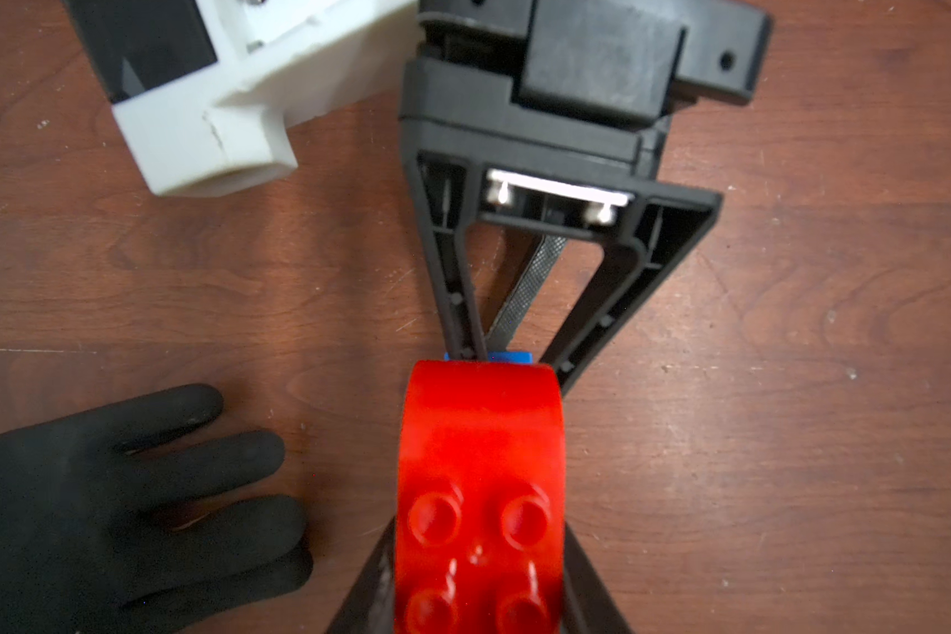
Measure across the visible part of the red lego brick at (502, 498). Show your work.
Physical span ≈ 3.3 cm
Endpoints: (399, 497), (563, 499)
Apparent span = sqrt((563 - 399)^2 + (499 - 497)^2) = 164 px
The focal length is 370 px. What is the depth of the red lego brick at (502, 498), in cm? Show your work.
Distance from the camera = focal length * physical span / apparent span = 370 * 3.3 / 164 = 7.4 cm
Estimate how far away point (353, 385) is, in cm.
17.5
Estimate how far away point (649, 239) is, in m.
0.095
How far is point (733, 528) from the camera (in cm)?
16.7
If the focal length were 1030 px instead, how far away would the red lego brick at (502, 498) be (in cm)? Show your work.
Distance from the camera = focal length * physical span / apparent span = 1030 * 3.3 / 164 = 20.7 cm
